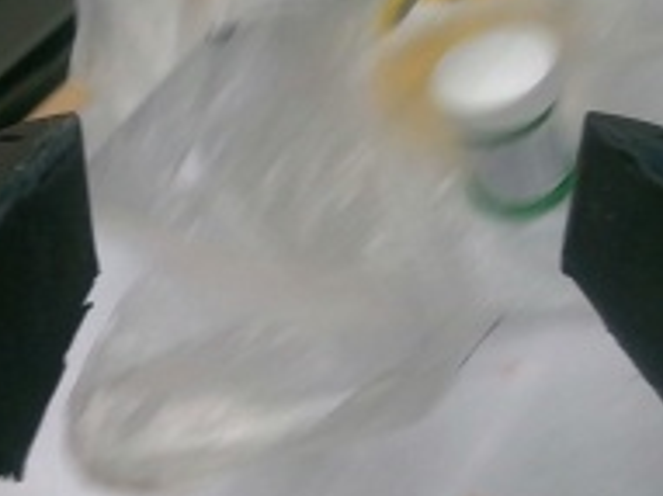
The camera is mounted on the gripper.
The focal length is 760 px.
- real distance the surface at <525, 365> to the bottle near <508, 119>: 78 mm
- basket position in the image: can't see any basket
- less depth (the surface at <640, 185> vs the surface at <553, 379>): the surface at <640, 185>
